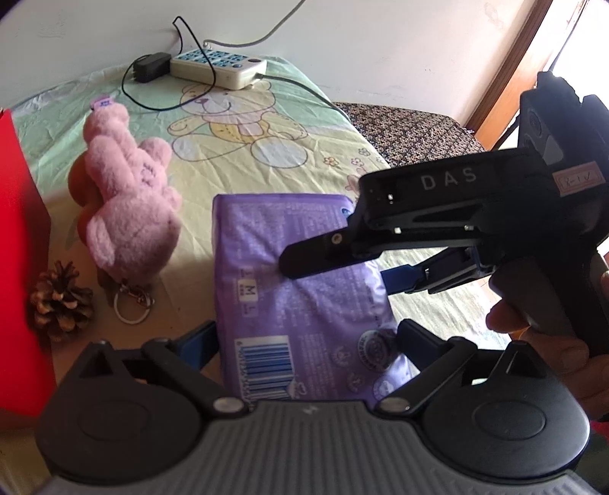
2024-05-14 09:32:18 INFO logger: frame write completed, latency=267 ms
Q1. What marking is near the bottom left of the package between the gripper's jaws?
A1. It has a barcode with dark vertical-stacked lines on a white background.

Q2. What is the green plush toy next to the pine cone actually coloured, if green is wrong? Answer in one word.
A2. Pink

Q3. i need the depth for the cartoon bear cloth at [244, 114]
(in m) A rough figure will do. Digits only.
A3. 0.34

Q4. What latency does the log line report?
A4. 267 ms

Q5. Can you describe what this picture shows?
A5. A black gripper is positioned around a plastic-wrapped package on a cloth-covered surface, with a plush keychain, a pine cone, a red object and a power strip nearby, and a person's hand at the right.

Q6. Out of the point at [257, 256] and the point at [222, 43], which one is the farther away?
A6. point at [222, 43]

